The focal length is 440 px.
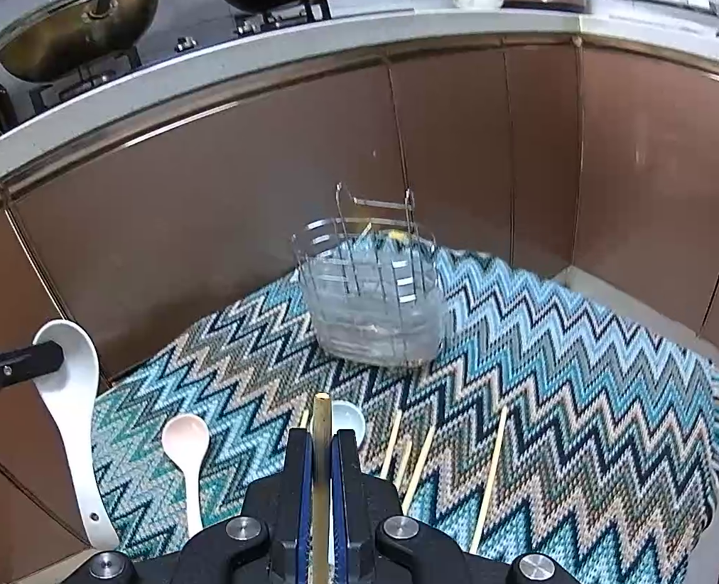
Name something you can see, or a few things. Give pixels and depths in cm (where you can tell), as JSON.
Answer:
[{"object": "pale blue spoon", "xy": [350, 415], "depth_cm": 38.8}, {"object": "cloth", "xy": [560, 401], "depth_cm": 38.6}, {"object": "pink spoon", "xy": [187, 450], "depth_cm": 38.2}, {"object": "wire utensil basket", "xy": [371, 301]}, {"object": "wooden chopstick", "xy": [322, 521]}]

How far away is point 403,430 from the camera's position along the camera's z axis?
38.9cm

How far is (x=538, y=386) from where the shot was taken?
407 mm

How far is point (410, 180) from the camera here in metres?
0.73

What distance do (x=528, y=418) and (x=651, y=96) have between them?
2.827ft

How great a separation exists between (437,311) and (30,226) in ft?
1.59

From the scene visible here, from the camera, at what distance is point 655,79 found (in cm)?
72.9

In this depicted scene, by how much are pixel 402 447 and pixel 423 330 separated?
0.12m

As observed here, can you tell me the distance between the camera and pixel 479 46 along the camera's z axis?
2.278ft

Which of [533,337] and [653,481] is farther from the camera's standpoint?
[533,337]

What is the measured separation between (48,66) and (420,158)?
66.5 centimetres

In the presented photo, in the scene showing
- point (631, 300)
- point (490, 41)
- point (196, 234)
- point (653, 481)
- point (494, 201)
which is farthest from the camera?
point (631, 300)

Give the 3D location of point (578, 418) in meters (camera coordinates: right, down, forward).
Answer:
(0.210, 0.114, 0.364)

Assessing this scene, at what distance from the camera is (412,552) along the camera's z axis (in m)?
0.07

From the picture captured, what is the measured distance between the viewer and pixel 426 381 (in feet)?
1.43

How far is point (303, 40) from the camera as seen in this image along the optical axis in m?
0.52

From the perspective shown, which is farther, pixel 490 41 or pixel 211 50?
pixel 490 41

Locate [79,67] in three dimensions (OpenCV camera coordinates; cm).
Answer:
(-46.6, -40.4, 56.5)
